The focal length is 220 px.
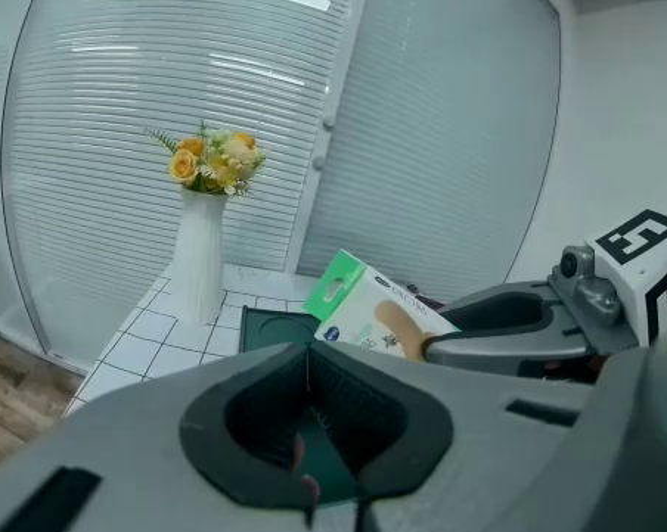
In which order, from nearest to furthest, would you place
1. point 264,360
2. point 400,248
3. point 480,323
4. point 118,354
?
point 264,360 < point 480,323 < point 118,354 < point 400,248

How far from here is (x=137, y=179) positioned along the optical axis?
1.395 feet

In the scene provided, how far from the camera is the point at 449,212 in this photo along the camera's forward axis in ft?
2.453

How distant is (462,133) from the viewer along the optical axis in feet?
2.060

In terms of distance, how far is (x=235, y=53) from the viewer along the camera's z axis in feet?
1.195

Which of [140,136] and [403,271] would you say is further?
[403,271]

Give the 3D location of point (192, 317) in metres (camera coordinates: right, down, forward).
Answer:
(-0.243, 0.098, 0.345)

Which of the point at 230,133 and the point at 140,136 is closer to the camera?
the point at 230,133

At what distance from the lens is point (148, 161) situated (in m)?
0.416

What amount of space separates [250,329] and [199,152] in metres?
0.259

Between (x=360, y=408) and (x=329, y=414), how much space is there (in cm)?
2.6

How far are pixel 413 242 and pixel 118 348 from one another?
0.815 metres

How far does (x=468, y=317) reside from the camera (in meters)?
0.168

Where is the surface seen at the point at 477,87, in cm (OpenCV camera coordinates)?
(52.2, -58.8, 56.5)

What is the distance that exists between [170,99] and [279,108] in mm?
286

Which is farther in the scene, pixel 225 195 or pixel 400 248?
pixel 400 248

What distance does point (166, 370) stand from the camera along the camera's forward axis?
0.255 metres

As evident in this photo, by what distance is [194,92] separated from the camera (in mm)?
379

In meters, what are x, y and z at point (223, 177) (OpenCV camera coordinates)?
(-0.153, -0.123, 0.272)

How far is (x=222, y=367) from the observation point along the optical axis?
75 millimetres

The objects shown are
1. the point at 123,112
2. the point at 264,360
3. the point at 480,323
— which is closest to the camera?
the point at 264,360

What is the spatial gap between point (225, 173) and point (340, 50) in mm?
481

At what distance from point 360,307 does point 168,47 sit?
28.15 inches
